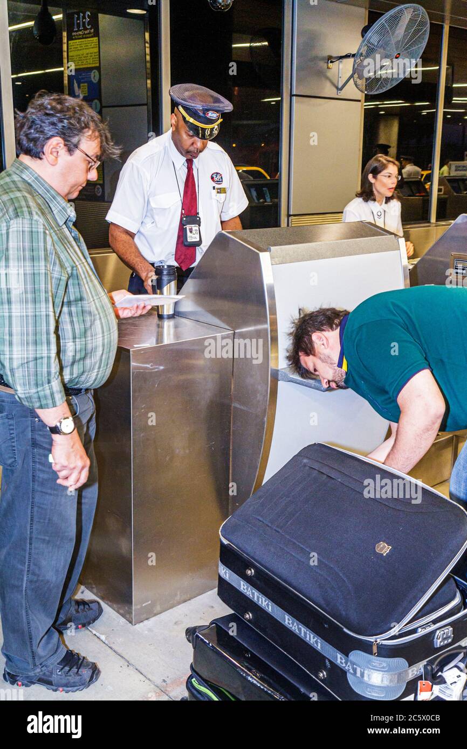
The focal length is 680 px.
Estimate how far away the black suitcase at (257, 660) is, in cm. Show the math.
Endpoints: (188, 692), (330, 692)
True size ~ 31.0 cm
Size in pixels = 330 - 188 = 142 px
Depth = focal length * true size / size in pixels = 680 * 31.0 / 142 = 148.5 cm
